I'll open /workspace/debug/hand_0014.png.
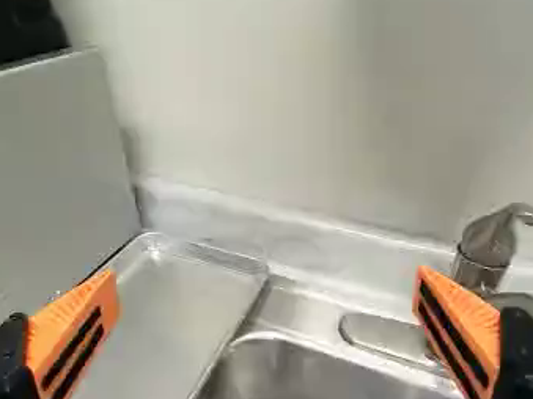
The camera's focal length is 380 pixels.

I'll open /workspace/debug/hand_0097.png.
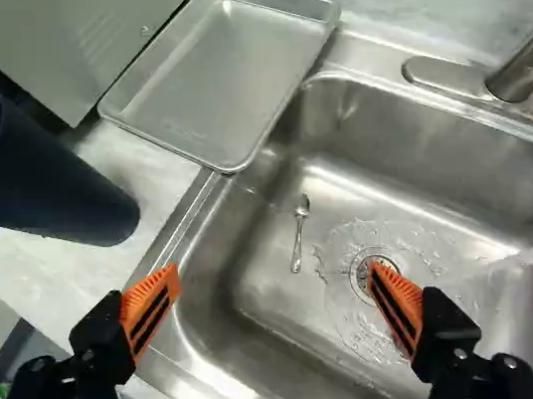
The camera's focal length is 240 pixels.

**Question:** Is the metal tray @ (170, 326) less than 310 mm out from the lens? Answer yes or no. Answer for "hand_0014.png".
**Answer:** No

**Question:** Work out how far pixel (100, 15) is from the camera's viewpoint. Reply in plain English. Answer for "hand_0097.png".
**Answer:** Roughly 294 mm.

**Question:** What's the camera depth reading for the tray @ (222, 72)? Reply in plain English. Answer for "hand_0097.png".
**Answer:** Approximately 375 mm.

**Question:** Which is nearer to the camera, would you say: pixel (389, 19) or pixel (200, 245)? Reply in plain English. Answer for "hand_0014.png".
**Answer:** Pixel (389, 19) is closer to the camera.

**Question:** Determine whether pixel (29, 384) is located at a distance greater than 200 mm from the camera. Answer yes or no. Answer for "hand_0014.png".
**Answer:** No

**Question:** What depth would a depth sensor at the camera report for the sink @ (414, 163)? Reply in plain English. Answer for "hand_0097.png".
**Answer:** Roughly 411 mm.

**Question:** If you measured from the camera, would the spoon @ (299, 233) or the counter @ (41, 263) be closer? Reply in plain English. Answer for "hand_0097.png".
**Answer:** The counter, by the look of it.

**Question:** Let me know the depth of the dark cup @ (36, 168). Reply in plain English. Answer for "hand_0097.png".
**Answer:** I'd say 164 mm.

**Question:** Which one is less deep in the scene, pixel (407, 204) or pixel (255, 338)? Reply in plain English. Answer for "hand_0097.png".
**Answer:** Pixel (255, 338) sits closer.

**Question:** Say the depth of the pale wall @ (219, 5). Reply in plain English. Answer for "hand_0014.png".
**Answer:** About 461 mm.

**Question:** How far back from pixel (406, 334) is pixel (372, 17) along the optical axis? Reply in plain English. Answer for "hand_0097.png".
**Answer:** Just about 262 mm.

